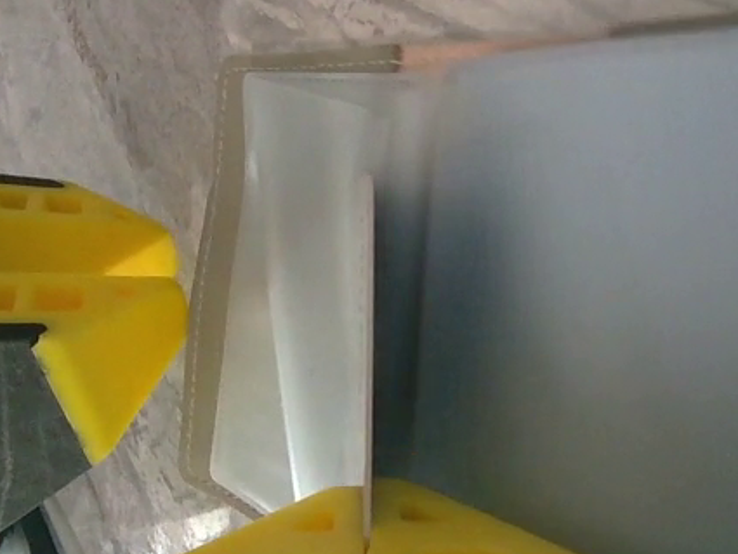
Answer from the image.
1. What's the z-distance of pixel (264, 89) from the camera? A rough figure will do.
15 cm
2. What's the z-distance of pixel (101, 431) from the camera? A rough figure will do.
14 cm
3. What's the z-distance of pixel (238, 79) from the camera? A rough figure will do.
17 cm
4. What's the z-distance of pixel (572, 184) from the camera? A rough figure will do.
9 cm
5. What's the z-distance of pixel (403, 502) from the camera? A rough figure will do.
8 cm
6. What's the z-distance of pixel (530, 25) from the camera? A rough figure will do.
10 cm
